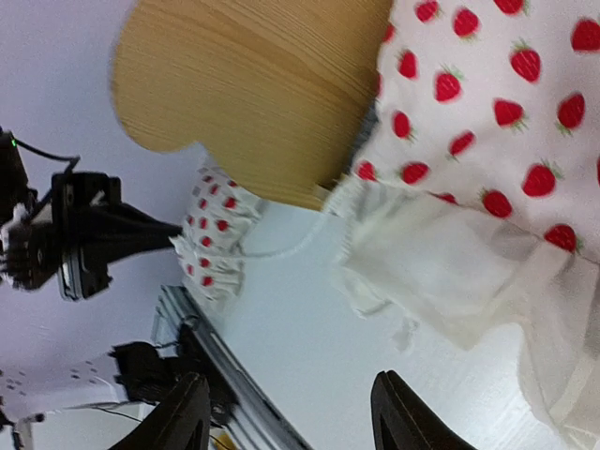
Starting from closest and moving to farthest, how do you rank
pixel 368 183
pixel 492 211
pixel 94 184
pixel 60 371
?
pixel 492 211
pixel 368 183
pixel 94 184
pixel 60 371

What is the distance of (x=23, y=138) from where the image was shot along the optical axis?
352mm

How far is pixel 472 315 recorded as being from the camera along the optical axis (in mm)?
126

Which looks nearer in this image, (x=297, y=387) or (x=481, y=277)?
(x=481, y=277)

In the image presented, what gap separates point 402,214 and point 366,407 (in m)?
0.22

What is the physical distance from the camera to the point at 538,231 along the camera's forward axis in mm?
120

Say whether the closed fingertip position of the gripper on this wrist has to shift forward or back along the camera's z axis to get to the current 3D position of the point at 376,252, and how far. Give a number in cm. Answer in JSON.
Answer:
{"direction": "forward", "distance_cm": 7.8}

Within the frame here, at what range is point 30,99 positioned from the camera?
13.33 inches

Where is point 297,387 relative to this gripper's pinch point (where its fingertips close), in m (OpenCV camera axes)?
(0.006, 0.145, 0.265)

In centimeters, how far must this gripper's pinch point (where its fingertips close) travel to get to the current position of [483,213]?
12.1

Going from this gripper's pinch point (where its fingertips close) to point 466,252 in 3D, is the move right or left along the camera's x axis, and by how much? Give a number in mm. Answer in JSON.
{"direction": "right", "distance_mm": 81}

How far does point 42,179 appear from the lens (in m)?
0.39

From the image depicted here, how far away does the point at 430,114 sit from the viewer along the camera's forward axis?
16.0 cm

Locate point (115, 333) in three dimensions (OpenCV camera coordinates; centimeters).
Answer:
(-38.3, 23.2, 59.8)

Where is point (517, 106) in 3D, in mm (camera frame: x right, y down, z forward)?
(106, -56, 119)

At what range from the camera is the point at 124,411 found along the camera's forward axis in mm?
663

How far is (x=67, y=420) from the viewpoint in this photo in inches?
22.19

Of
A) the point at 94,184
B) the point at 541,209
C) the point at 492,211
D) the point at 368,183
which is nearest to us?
the point at 541,209

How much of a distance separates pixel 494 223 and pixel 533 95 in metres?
0.07

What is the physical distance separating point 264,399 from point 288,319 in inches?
5.01

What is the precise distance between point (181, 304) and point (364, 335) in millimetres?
404

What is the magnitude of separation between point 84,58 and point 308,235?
16.62 inches

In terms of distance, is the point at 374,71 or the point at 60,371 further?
the point at 60,371

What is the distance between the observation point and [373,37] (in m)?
0.21

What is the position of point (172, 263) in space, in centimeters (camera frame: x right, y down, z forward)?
(-24.2, 7.6, 61.0)

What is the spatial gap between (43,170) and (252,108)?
41.5cm

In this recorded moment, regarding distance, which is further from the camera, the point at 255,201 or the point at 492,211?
the point at 255,201
